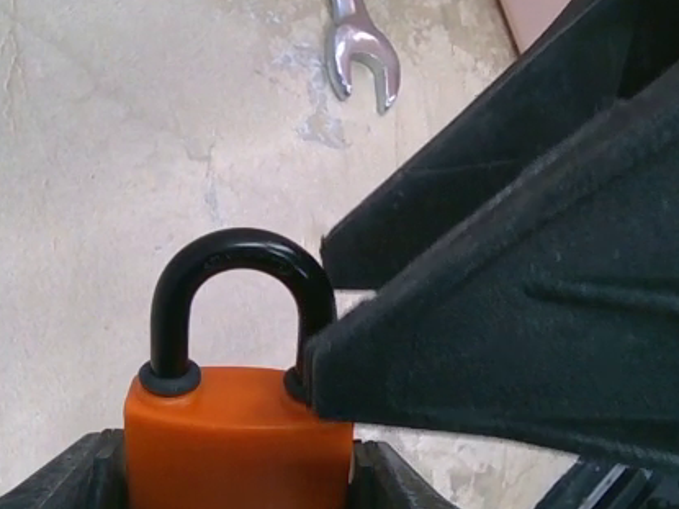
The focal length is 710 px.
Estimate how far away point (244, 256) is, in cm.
11.3
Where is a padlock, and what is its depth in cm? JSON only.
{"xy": [234, 462], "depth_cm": 12.4}
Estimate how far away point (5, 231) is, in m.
0.26
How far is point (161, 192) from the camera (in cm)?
30.4
